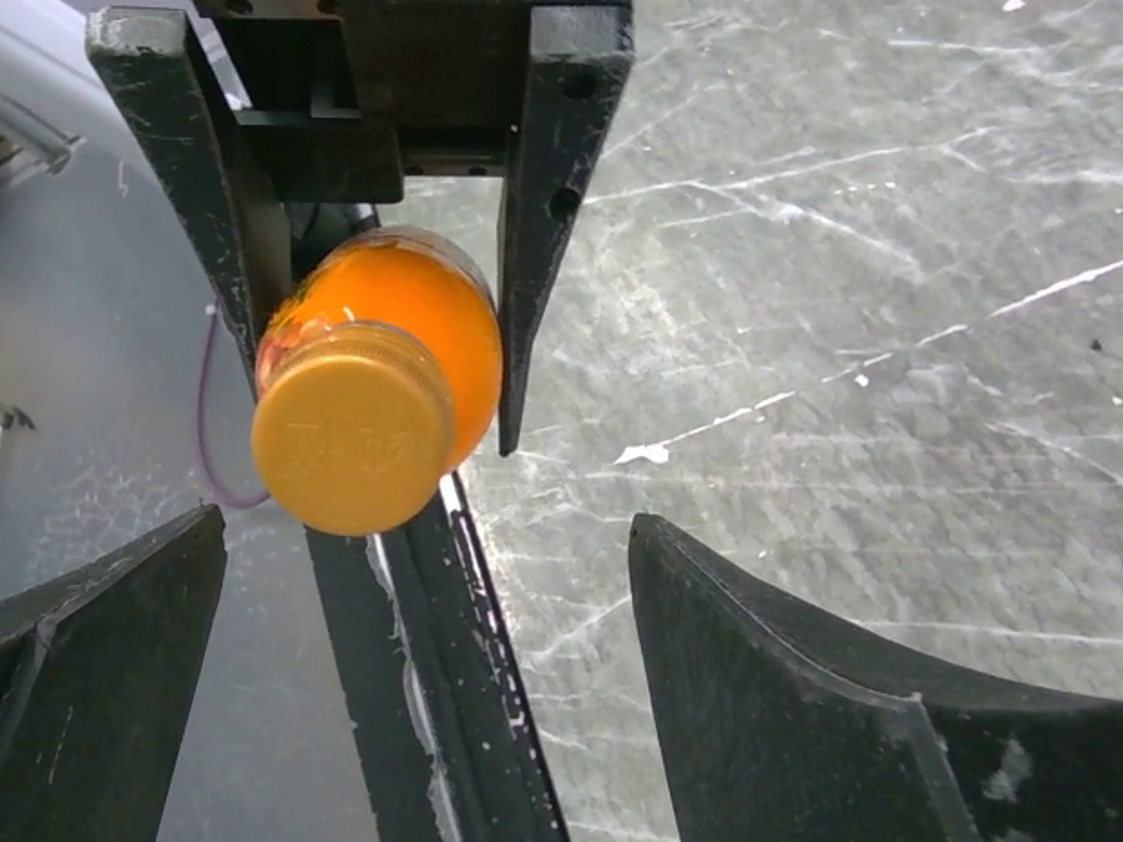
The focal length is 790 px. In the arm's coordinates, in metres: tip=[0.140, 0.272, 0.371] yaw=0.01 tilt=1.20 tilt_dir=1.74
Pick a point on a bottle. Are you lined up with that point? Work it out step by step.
Bottle: at (383, 343)
Spot straight below the gripper: (670, 627)
Error right in the picture ≈ -0.006 m
Error up in the picture ≈ 0.036 m
Picture right, in the arm's axes = (cos(yaw), sin(yaw)) = (cos(0.01), sin(0.01)) = (1.000, 0.010)
Picture up, in the arm's axes = (-sin(yaw), cos(yaw)) = (-0.010, 1.000)
Move = error right × picture right + error up × picture up = -0.006 × (1.000, 0.010) + 0.036 × (-0.010, 1.000) = (-0.006, 0.036) m
New position = tip + move = (0.140, 0.272) + (-0.006, 0.036) = (0.134, 0.308) m
Length of the move = √((-0.006)² + 0.036²) = 0.036 m
Lined up (within 0.02 m)? 0.036 ≥ 0.02, so no
